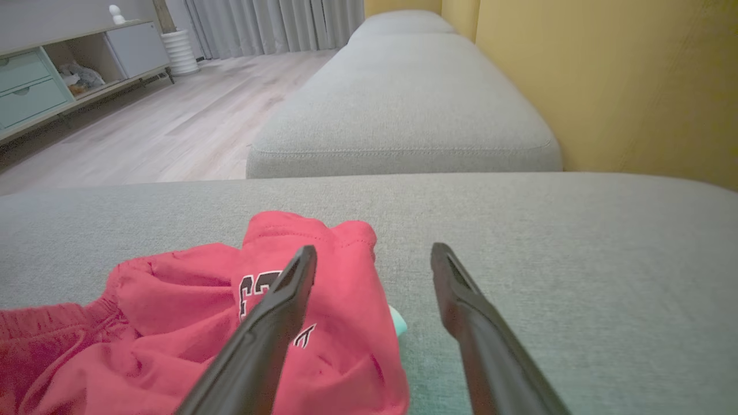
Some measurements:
> how far is it the red cloth @ <172, 305> to the surface at <638, 298>
Give it in inches. Return JSON.
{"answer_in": 11.1}
> Find the low cabinet and give the pixel. Return JSON.
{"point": [58, 75]}
